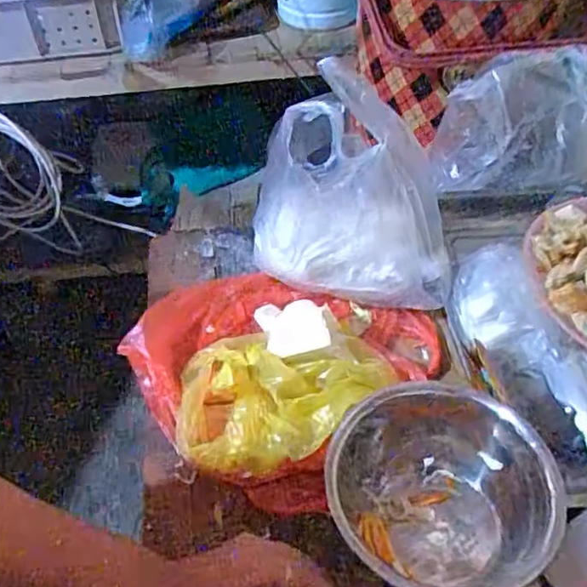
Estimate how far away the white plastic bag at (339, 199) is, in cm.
62.4
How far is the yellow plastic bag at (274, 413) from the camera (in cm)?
58.3
